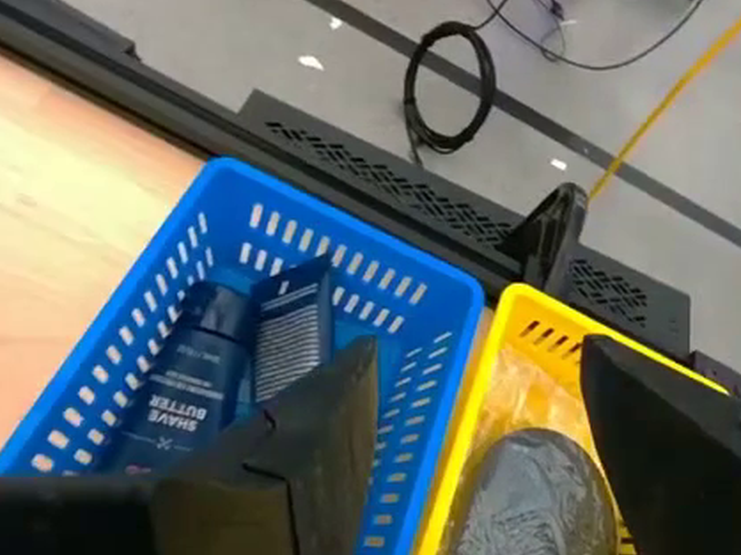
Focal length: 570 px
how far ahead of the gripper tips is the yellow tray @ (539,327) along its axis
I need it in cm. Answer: 12 centimetres
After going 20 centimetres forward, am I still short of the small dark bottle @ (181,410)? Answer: No
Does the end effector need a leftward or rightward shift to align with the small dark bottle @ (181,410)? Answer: Left
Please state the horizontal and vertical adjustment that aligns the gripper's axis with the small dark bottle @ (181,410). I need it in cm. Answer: Left: 9 centimetres, then down: 6 centimetres
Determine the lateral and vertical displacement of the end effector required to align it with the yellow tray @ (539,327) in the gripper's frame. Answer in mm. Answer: Right: 37 millimetres, then down: 55 millimetres
